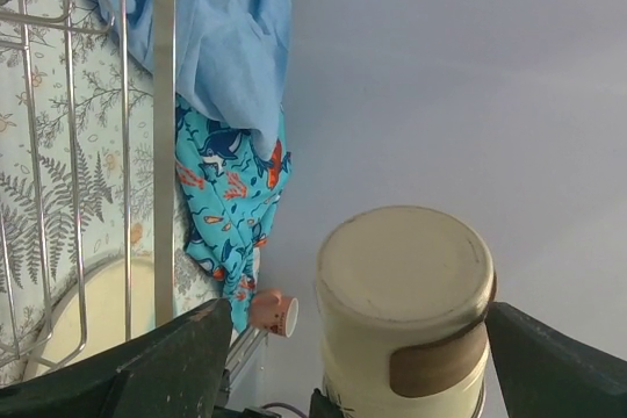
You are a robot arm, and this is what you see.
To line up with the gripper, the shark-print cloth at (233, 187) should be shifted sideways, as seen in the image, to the right.
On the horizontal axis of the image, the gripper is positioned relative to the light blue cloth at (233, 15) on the right.
